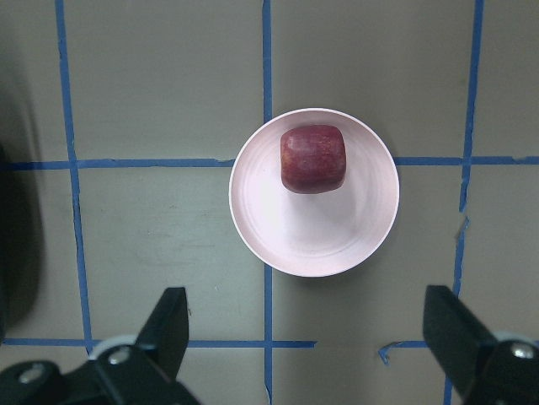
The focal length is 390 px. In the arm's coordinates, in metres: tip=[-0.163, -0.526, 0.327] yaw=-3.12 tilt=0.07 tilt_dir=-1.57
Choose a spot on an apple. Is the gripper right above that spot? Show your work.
Apple: pixel (312, 159)
Where the gripper would land: (291, 196)
Gap right in the image: about 0.019 m
Gap up in the image: about 0.048 m
Image right, in the arm's axes = (cos(yaw), sin(yaw)) = (cos(-3.12), sin(-3.12)) = (-1.000, -0.022)
Image up, in the arm's axes = (-sin(yaw), cos(yaw)) = (0.022, -1.000)
Move = gap right * image right + gap up * image up = 0.019 * (-1.000, -0.022) + 0.048 * (0.022, -1.000) = (-0.018, -0.048) m
Target = tip + move = (-0.163, -0.526) + (-0.018, -0.048) = (-0.181, -0.574) m
Distance to move = sqrt((-0.018)^2 + (-0.048)^2) = 0.051 m
Lined up (within 0.02 m)? 0.051 >= 0.02, so no
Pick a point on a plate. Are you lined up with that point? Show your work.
Plate: pixel (312, 240)
Where the gripper would land: (291, 196)
Gap right in the image: about 0.025 m
Gap up in the image: about -0.056 m
Image right, in the arm's axes = (cos(yaw), sin(yaw)) = (cos(-3.12), sin(-3.12)) = (-1.000, -0.022)
Image up, in the arm's axes = (-sin(yaw), cos(yaw)) = (0.022, -1.000)
Move = gap right * image right + gap up * image up = 0.025 * (-1.000, -0.022) + (-0.056) * (0.022, -1.000) = (-0.026, 0.055) m
Target = tip + move = (-0.163, -0.526) + (-0.026, 0.055) = (-0.189, -0.471) m
Distance to move = sqrt((-0.026)^2 + 0.055^2) = 0.061 m
Lined up (within 0.02 m)? 0.061 >= 0.02, so no
